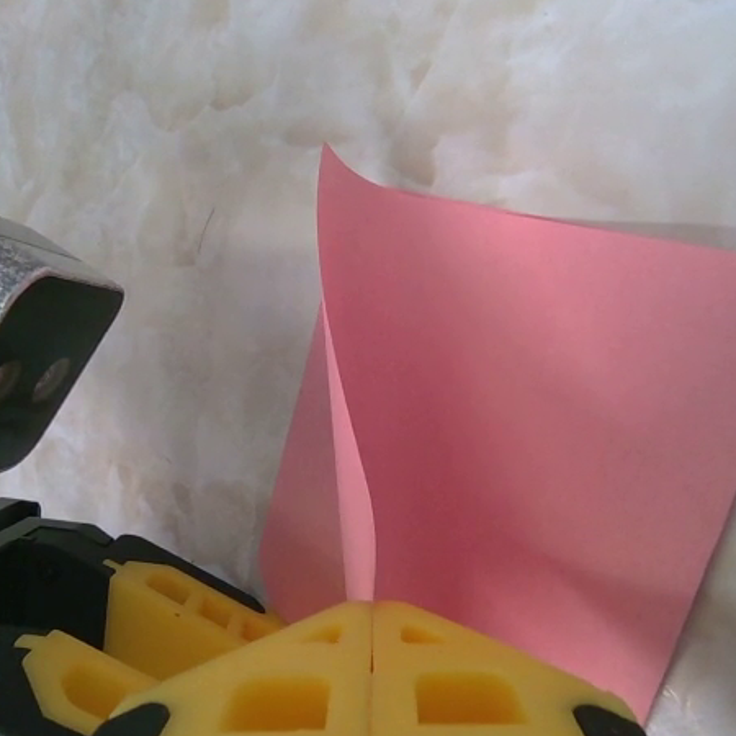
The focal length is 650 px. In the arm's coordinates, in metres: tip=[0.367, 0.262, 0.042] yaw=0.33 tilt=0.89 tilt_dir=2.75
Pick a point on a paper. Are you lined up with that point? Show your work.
Paper: pixel (543, 393)
Spot straight below the gripper: (486, 598)
Error right in the picture ~ 0.013 m
Error up in the picture ~ 0.036 m
Picture right, in the arm's axes = (cos(yaw), sin(yaw)) = (cos(0.33), sin(0.33)) = (0.946, 0.324)
Picture up, in the arm's axes = (-sin(yaw), cos(yaw)) = (-0.324, 0.946)
Move = error right * picture right + error up * picture up = 0.013 * (0.946, 0.324) + 0.036 * (-0.324, 0.946) = (0.001, 0.038) m
New position = tip + move = (0.367, 0.262) + (0.001, 0.038) = (0.368, 0.300) m
Distance to move = sqrt(0.001**2 + 0.038**2) = 0.038 m
Lined up (within 0.02 m)? 0.038 >= 0.02, so no
